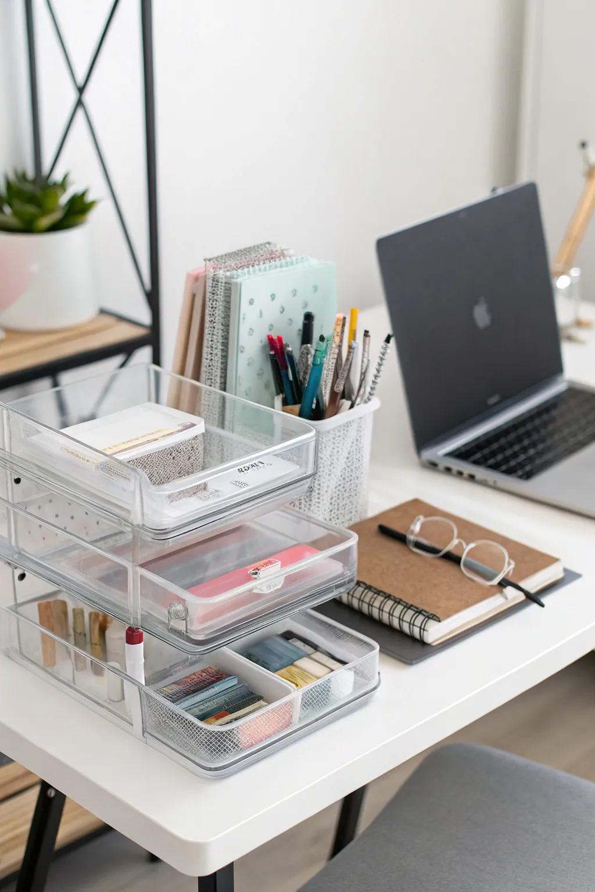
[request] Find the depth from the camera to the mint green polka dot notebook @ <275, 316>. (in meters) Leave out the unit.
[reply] 1.43
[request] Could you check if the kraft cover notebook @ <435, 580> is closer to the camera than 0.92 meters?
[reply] nope
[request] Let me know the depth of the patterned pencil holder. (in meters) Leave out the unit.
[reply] 1.45
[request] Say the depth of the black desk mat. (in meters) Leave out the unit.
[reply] 1.33
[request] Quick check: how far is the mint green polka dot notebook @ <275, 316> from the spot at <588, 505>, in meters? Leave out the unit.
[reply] 0.35
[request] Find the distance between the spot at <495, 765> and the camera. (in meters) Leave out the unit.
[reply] 1.49
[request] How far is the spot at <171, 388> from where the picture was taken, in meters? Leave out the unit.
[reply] 1.41
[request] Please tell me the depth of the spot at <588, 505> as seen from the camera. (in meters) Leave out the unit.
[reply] 1.56
